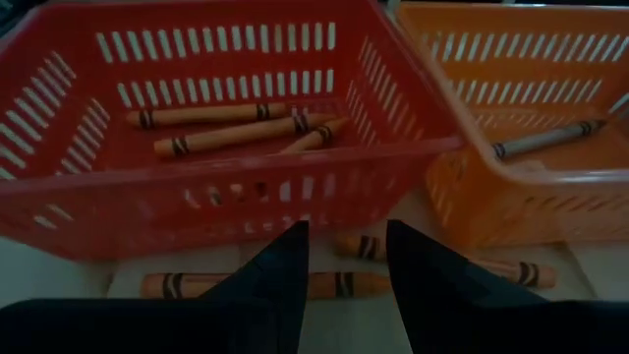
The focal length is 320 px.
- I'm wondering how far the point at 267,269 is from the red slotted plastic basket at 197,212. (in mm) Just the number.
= 44
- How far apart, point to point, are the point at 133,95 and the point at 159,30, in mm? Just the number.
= 39
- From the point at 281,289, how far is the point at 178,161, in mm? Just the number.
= 117
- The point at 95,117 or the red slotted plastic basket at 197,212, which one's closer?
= red slotted plastic basket at 197,212
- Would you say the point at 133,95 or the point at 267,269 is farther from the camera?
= point at 133,95
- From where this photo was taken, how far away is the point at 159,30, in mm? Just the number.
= 153
